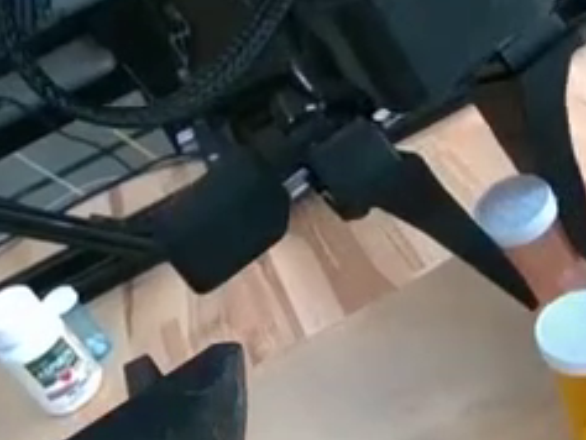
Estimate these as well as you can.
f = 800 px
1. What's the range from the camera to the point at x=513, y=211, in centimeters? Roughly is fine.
Its depth is about 26 centimeters.
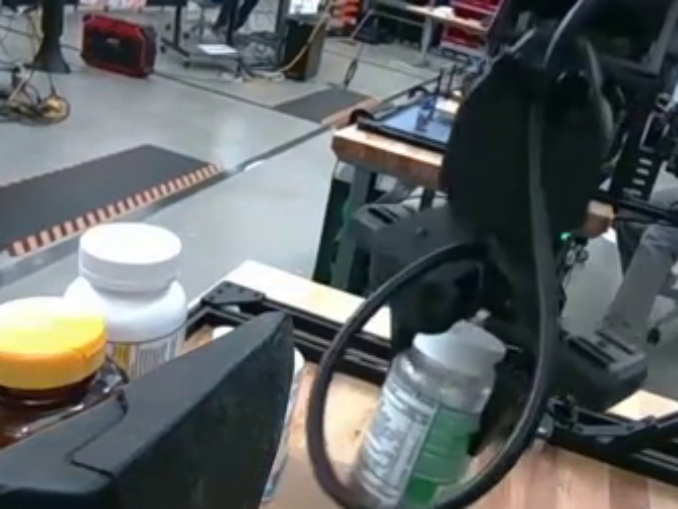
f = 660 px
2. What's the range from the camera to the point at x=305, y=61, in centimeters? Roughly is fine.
Its depth is about 587 centimeters.
